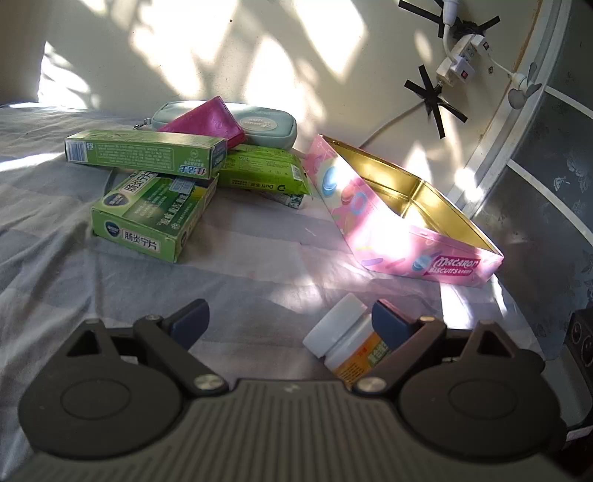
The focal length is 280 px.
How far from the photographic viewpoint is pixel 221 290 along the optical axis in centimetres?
20.6

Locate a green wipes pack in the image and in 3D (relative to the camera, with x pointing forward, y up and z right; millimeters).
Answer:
[263, 171], at (318, 80, -31)

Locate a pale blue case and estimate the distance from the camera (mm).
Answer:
(259,124), 377 mm

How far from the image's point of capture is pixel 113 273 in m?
0.171

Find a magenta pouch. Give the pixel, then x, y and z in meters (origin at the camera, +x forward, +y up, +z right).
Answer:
(208, 121), at (0.301, 0.142, -0.097)

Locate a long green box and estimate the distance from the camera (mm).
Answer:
(148, 152), 229 mm

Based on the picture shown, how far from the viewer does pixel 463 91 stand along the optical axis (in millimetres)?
523

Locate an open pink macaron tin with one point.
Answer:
(400, 207)

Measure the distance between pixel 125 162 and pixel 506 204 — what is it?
0.853 m

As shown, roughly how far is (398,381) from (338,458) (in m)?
0.030

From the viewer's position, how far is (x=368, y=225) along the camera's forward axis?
30.4 cm

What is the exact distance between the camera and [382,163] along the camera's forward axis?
0.570m

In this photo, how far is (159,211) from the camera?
8.00 inches

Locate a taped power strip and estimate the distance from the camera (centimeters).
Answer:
(460,59), 40.4 centimeters

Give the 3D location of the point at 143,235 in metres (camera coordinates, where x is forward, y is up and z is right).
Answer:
(0.187, 0.003, -0.109)

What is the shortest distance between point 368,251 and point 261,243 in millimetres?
120

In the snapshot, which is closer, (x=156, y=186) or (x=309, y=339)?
(x=309, y=339)

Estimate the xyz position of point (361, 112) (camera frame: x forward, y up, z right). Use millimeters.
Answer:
(528, 268, 152)

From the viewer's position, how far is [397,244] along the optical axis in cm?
28.9

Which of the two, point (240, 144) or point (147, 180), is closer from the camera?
point (147, 180)

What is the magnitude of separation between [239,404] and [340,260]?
0.257 meters

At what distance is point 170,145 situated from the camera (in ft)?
0.732
